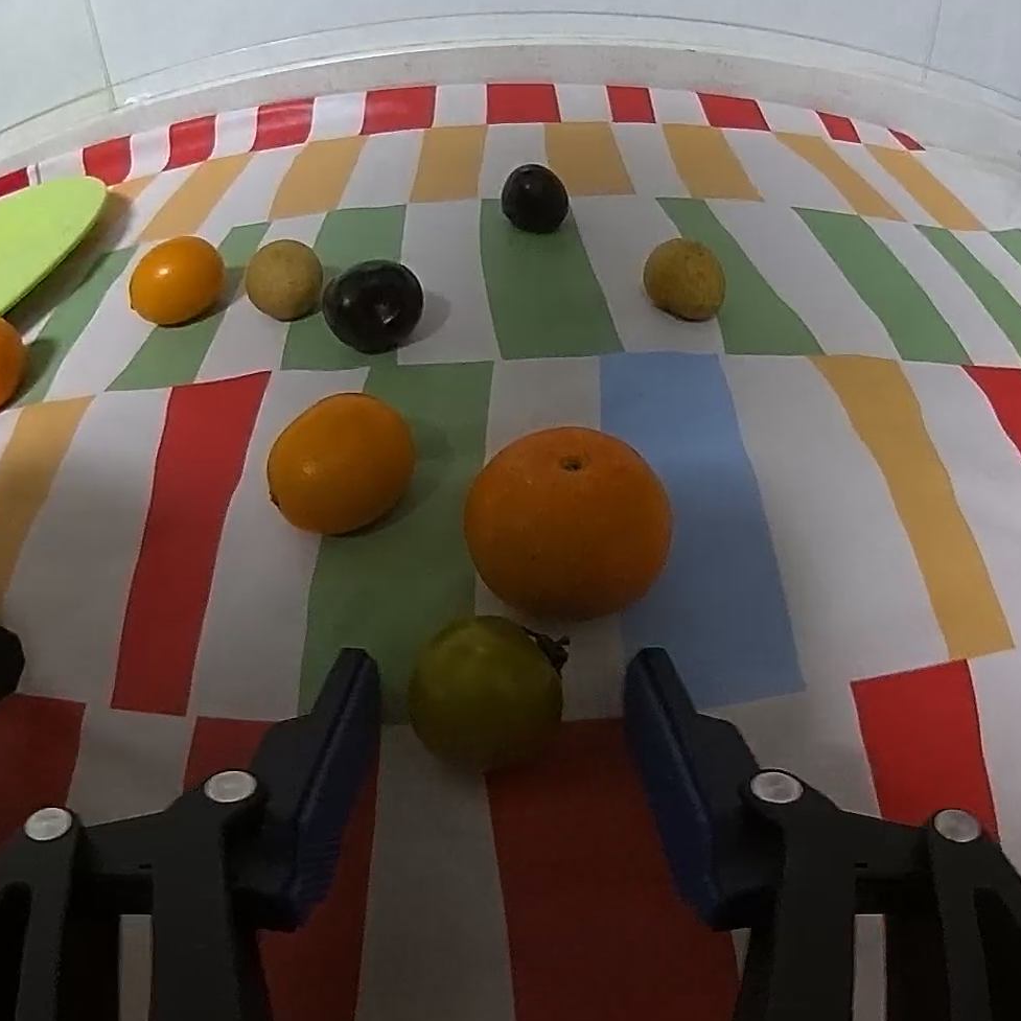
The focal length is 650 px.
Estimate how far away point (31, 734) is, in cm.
11.6
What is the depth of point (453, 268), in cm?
22.6
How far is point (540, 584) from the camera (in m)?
0.119
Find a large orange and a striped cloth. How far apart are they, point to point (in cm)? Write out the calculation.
Large orange: at (569, 520), depth: about 11.6 cm
Striped cloth: at (910, 453), depth: about 16.3 cm
Difference in the image plane: about 11.0 cm
Depth difference = 16.3 - 11.6 = 4.7 cm
Distance = sqrt(difference in the image plane^2 + depth difference^2) = sqrt(11.0^2 + 4.7^2) = 12.0 cm
